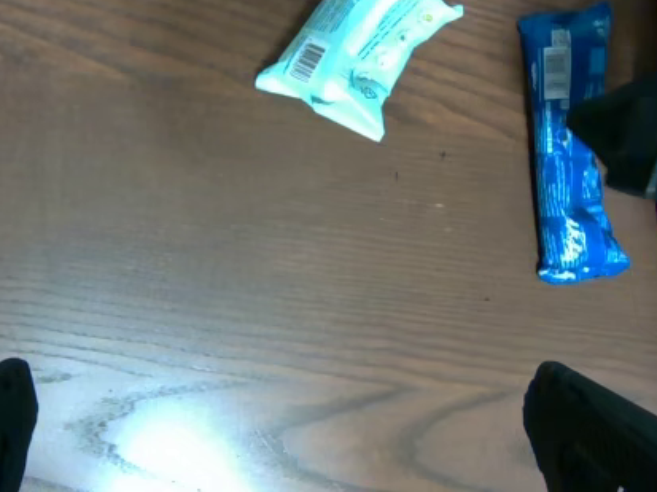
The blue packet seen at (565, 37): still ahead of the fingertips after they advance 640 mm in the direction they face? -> No.
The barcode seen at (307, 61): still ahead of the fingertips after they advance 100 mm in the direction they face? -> Yes.
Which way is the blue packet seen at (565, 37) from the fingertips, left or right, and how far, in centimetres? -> right by 19.8
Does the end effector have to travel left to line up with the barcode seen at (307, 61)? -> No.
